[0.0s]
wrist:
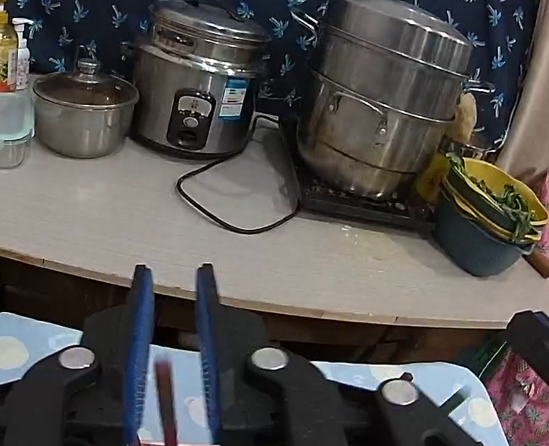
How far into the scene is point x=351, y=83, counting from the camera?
The camera is 64.5 cm from point x=351, y=83.
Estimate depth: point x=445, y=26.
Around 60.1 cm.
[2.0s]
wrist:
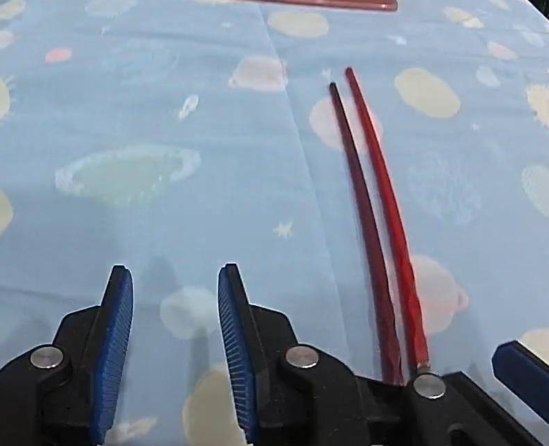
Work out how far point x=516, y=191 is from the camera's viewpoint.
Maybe 24.7 cm.
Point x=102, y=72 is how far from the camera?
It's roughly 24.9 cm from the lens.
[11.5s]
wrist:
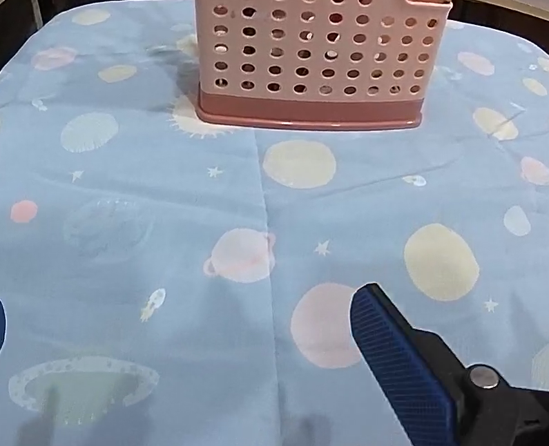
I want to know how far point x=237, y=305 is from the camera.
It's roughly 22.3 cm from the lens.
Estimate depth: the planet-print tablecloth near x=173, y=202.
Roughly 26.1 cm from the viewpoint.
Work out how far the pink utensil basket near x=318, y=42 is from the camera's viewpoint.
It's 26.7 cm away.
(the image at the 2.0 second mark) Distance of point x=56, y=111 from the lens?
Around 22.3 cm.
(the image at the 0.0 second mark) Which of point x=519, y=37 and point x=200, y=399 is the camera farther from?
The farther one is point x=519, y=37.
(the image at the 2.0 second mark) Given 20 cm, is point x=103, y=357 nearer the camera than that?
Yep
